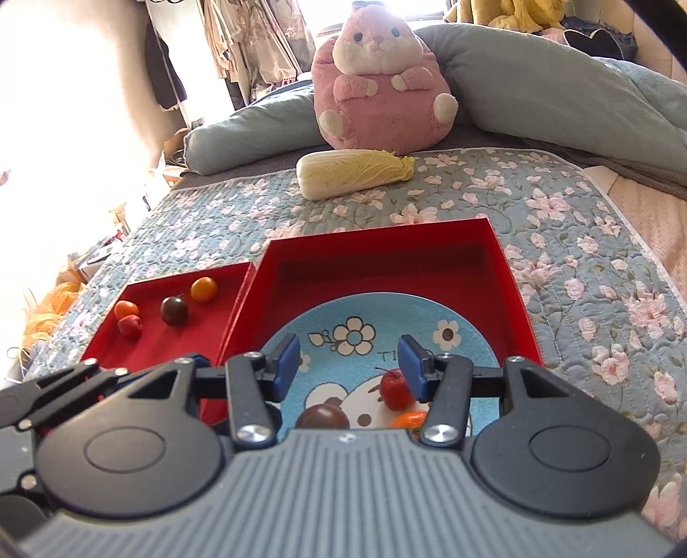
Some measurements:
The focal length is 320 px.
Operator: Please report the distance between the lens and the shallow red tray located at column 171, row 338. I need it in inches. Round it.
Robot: 14
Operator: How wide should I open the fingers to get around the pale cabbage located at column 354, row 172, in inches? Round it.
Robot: 3
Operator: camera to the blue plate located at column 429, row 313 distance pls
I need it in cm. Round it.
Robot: 27
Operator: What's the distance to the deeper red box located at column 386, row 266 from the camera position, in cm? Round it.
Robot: 35
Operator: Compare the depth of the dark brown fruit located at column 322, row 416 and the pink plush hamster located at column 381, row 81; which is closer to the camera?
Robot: dark brown fruit
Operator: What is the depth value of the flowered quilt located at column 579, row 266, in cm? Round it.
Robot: 29
